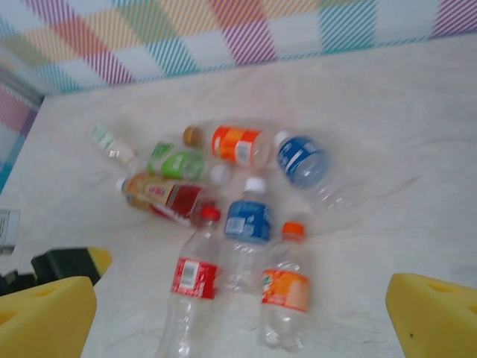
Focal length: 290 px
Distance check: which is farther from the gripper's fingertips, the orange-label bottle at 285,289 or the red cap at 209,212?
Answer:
The red cap
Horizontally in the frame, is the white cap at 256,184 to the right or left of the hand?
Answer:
Right
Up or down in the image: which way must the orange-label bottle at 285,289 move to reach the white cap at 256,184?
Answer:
Up
